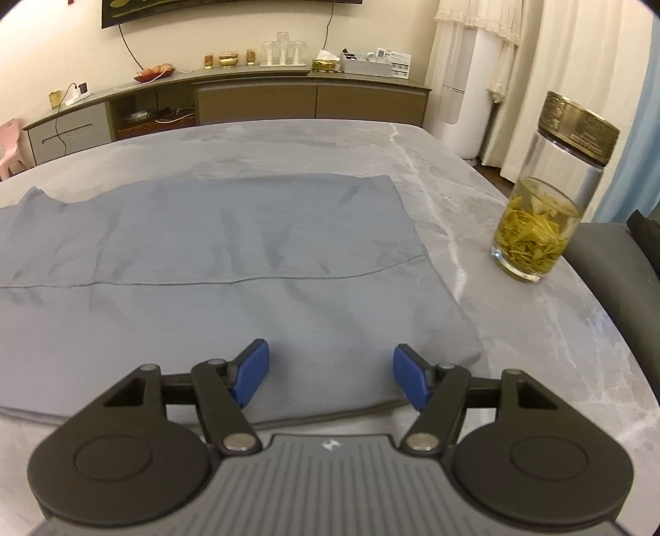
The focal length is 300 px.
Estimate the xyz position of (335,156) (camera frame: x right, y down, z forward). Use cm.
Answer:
(0.5, -15.0, 34.9)

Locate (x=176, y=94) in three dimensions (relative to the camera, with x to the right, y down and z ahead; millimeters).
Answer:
(-861, -1042, 1315)

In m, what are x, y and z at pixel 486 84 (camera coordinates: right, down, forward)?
(0.835, -1.058, 1.244)

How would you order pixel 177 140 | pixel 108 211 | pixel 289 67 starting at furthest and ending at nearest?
pixel 289 67 → pixel 177 140 → pixel 108 211

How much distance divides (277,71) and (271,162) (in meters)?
1.203

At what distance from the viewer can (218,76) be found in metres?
1.128

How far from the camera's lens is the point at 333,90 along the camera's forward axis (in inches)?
49.74

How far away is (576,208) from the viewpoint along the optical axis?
0.543 feet

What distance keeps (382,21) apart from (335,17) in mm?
277

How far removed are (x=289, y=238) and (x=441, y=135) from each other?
160.5cm

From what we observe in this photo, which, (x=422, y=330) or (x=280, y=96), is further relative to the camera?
(x=280, y=96)

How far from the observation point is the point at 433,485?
41 mm

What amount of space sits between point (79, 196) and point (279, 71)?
125.8 centimetres

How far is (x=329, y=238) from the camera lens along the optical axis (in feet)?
0.718

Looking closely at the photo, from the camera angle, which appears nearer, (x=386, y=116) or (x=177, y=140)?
(x=177, y=140)

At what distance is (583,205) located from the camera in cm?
16.3

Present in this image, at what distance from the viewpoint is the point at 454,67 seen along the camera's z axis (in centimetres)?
121.8

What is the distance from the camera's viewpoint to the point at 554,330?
177 mm

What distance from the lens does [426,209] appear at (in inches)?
10.69

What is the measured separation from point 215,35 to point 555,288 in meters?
1.856

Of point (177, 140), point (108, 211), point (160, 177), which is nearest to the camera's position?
point (108, 211)
